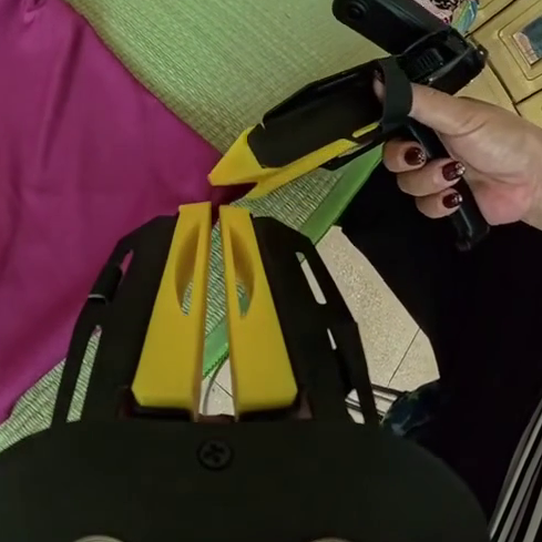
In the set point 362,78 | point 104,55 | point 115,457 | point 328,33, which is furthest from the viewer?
point 328,33

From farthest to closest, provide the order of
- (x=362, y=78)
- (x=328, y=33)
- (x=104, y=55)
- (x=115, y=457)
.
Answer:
(x=328, y=33) > (x=104, y=55) > (x=362, y=78) > (x=115, y=457)

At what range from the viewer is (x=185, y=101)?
0.21 meters

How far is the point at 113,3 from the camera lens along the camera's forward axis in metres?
0.19

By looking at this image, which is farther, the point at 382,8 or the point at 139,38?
the point at 139,38

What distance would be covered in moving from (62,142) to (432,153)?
237mm

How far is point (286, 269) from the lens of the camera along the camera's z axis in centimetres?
9.7

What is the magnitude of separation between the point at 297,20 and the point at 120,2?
19.5 centimetres

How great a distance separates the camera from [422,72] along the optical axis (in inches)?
5.72

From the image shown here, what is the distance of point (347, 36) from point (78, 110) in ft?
1.07

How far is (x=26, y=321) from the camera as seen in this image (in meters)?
0.15

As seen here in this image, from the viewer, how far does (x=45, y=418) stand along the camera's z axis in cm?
15.2

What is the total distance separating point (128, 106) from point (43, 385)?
7.88 inches

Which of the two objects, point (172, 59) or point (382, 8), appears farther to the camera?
point (172, 59)

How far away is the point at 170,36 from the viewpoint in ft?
0.69

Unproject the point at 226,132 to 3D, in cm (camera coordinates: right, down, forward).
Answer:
(-3.2, -10.6, 22.2)

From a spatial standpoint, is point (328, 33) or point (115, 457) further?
point (328, 33)

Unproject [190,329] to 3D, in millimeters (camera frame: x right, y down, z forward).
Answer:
(-20, 15, 78)

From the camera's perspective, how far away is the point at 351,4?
152mm

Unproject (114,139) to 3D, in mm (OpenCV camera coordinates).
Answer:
(-106, -89, 183)

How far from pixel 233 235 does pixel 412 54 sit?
15.0cm

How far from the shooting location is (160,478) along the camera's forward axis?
0.154 ft

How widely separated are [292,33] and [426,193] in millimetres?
235
